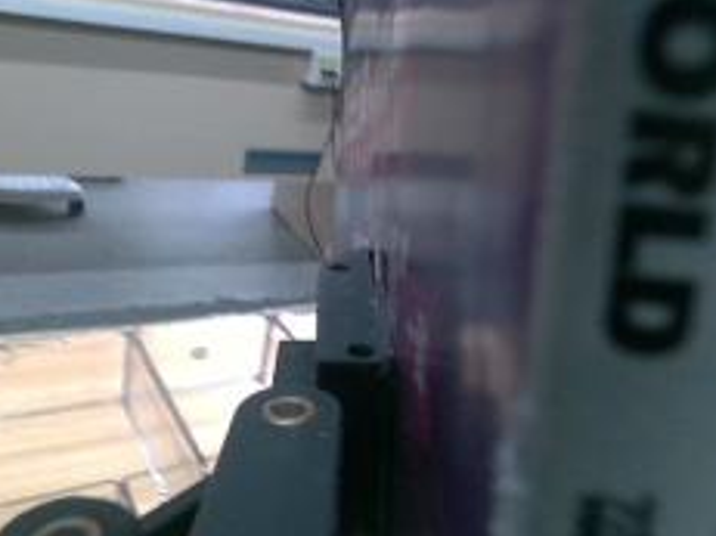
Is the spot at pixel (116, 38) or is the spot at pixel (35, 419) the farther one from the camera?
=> spot at pixel (116, 38)
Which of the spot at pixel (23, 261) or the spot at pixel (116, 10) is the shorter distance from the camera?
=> spot at pixel (116, 10)
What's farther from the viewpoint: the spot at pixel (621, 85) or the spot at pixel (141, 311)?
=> spot at pixel (141, 311)
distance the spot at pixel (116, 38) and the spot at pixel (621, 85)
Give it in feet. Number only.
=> 5.0
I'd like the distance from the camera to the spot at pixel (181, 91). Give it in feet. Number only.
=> 5.0
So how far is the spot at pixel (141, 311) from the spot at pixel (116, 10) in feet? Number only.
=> 2.2
